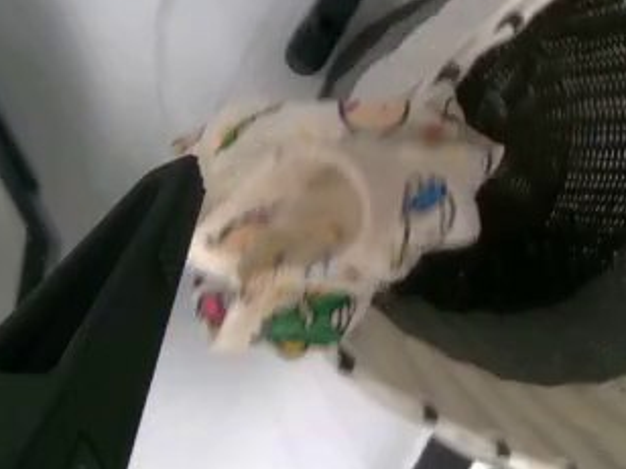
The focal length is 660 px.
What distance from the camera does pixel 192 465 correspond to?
776 millimetres

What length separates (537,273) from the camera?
0.70m

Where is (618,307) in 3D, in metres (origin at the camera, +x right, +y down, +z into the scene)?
(0.273, 0.066, 0.561)

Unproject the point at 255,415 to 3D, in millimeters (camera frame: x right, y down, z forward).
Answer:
(-62, 204, 775)

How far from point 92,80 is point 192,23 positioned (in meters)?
0.11

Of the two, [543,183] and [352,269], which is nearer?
[352,269]

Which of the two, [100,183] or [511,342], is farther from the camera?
[100,183]

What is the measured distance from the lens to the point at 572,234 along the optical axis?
2.345ft

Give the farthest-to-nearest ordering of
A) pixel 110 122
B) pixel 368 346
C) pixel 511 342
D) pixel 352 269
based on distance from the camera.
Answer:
pixel 110 122
pixel 511 342
pixel 368 346
pixel 352 269

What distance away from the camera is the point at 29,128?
0.66 metres

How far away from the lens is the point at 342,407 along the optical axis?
797mm

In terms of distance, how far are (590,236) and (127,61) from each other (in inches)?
20.18

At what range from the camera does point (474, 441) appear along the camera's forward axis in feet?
0.96

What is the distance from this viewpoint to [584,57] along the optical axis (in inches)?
27.07

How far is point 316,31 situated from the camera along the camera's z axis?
67.0cm

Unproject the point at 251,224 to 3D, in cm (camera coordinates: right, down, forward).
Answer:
(-1.9, -0.4, 21.6)

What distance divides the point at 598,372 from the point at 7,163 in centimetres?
42.4

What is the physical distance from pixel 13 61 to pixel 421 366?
494 mm

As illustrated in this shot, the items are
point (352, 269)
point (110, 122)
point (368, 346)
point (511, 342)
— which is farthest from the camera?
point (110, 122)

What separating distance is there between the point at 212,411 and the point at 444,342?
385 mm

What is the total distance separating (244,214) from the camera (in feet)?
0.71

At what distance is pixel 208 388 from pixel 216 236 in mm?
566

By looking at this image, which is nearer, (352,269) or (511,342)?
(352,269)
